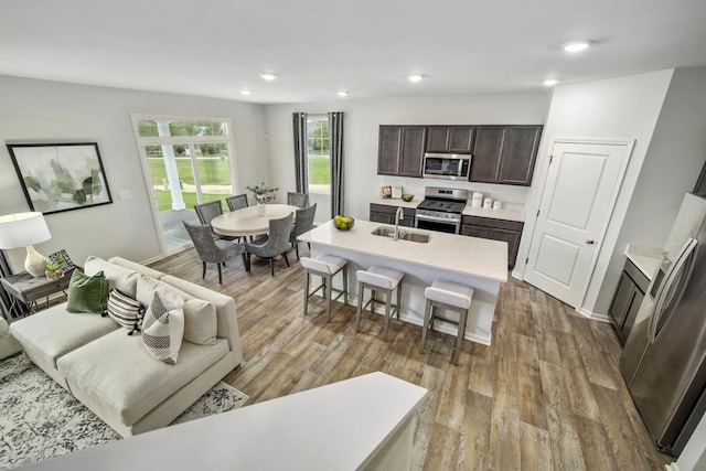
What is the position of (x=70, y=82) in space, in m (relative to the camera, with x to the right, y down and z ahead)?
(-3.40, -1.84, 3.55)

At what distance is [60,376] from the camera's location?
7.82 ft

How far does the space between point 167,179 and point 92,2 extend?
160 inches

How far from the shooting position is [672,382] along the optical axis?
6.66 ft

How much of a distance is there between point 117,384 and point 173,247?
372 cm

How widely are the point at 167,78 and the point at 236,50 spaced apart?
170cm

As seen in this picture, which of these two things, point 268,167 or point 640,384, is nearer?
point 640,384

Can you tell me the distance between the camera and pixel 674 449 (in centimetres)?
202

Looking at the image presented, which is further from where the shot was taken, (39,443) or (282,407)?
(39,443)

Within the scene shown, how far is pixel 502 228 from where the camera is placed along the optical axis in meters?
4.42

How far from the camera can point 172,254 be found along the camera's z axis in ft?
16.9

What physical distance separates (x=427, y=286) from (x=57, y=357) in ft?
10.7

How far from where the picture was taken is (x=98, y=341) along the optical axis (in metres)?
2.36

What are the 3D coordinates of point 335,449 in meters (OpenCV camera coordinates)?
(-0.03, 0.43, 0.59)

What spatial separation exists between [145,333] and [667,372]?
3.77 metres

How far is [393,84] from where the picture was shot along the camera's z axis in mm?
3684

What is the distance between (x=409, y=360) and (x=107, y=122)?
16.1 ft

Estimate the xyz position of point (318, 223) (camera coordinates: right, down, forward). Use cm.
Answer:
(-80, -28, 683)

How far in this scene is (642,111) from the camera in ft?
9.50

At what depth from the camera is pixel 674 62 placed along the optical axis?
2412 mm

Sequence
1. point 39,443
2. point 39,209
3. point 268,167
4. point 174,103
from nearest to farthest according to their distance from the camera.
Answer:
1. point 39,443
2. point 39,209
3. point 174,103
4. point 268,167

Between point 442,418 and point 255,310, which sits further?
point 255,310

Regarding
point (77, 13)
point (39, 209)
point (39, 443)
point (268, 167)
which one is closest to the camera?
point (77, 13)
